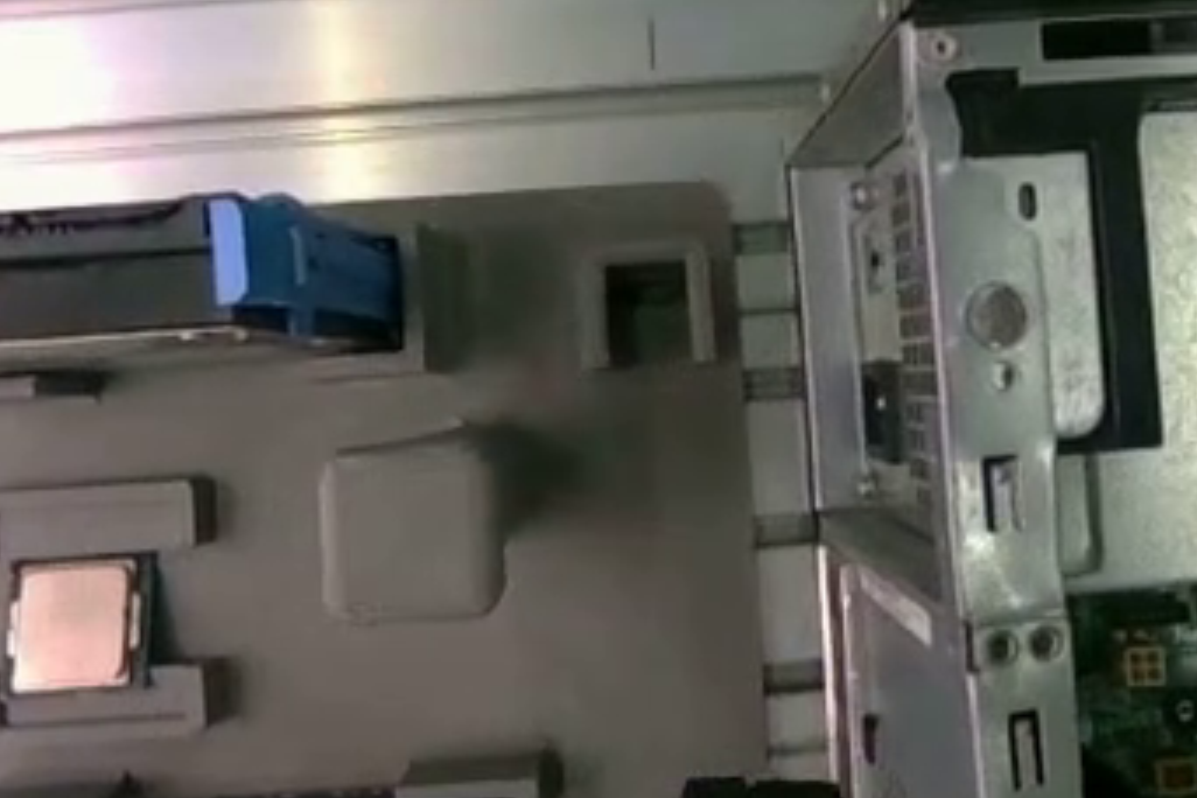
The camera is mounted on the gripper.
- the processor chip located at column 78, row 610 grasp width: 3.4 centimeters
